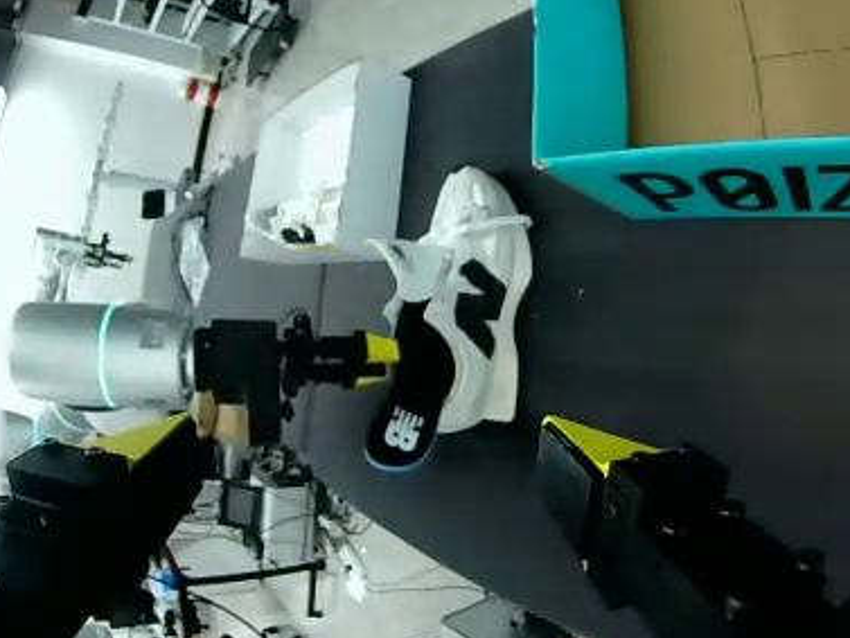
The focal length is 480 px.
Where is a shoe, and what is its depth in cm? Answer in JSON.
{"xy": [465, 276], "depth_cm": 45.8}
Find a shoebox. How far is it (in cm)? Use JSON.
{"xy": [691, 16], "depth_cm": 33.8}
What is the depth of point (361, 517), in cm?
185.8
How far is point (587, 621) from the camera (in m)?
0.333
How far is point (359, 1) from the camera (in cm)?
267.9
